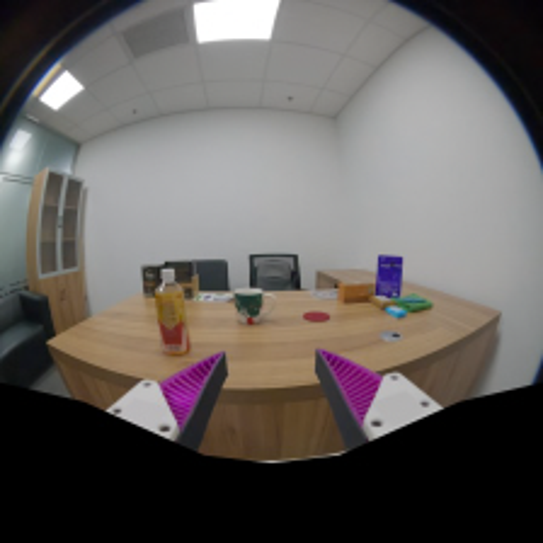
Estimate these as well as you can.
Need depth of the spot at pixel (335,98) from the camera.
about 1591 millimeters
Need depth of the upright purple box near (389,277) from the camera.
about 822 millimeters
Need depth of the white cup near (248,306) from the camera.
about 593 millimeters
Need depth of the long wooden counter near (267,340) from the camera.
about 499 millimeters
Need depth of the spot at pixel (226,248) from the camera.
about 2008 millimeters
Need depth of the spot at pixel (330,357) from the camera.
about 125 millimeters
